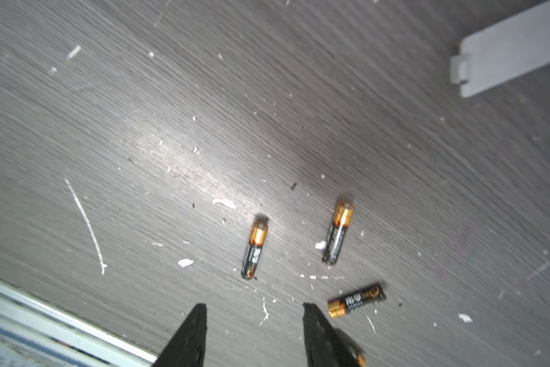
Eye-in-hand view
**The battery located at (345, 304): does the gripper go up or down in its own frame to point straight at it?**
down

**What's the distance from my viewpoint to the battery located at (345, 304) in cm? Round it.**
17 cm

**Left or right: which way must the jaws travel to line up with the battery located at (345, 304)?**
right

